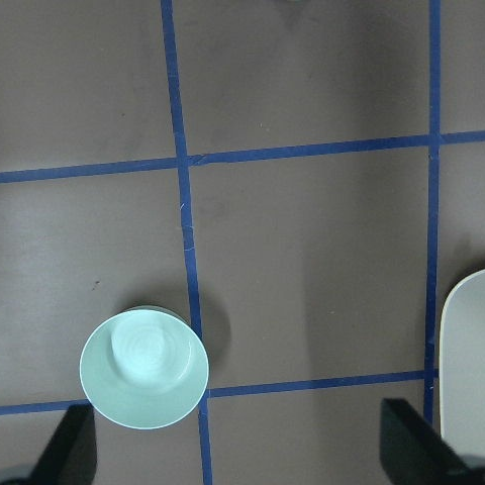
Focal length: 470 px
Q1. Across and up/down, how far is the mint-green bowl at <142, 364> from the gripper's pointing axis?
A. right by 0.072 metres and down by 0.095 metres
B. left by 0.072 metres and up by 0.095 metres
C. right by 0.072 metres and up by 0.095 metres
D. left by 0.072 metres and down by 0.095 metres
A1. D. left by 0.072 metres and down by 0.095 metres

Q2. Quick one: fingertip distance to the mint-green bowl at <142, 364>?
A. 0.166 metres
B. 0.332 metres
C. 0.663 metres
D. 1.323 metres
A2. B. 0.332 metres

